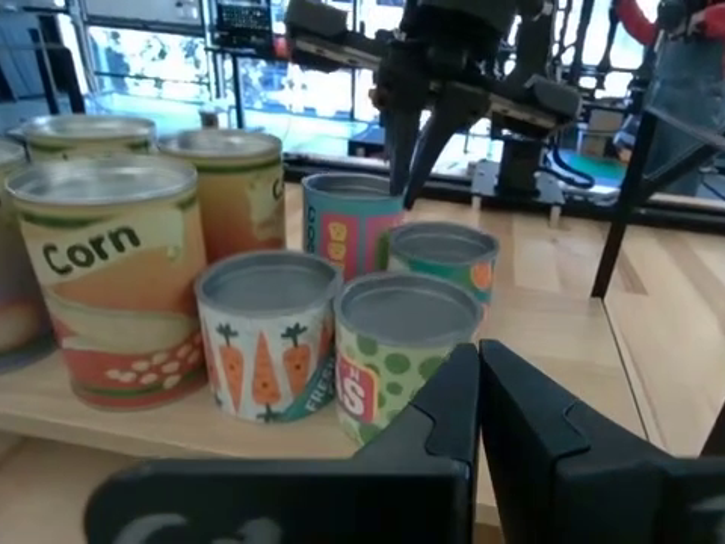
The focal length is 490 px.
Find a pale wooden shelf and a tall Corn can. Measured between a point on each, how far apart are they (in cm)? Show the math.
Pale wooden shelf: pixel (80, 416), depth ~ 21.8 cm
Tall Corn can: pixel (101, 280), depth ~ 19.4 cm
Gap in the image plane ~ 6.7 cm
Depth gap = 21.8 - 19.4 = 2.4 cm
Straight-line distance = sqrt(gap in the image plane**2 + depth gap**2) = sqrt(6.7**2 + 2.4**2) = 7.1 cm
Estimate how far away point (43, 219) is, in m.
0.18
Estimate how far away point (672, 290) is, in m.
0.49
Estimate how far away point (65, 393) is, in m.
0.23
